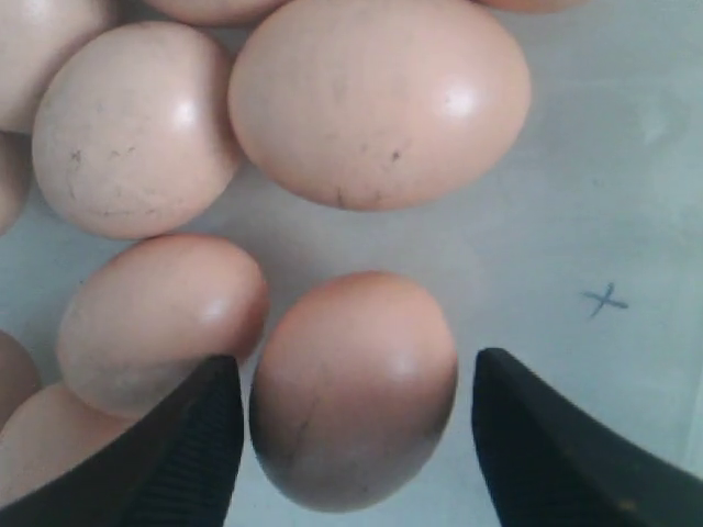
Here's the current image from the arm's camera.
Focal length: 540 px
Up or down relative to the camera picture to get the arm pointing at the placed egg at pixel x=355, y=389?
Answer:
up
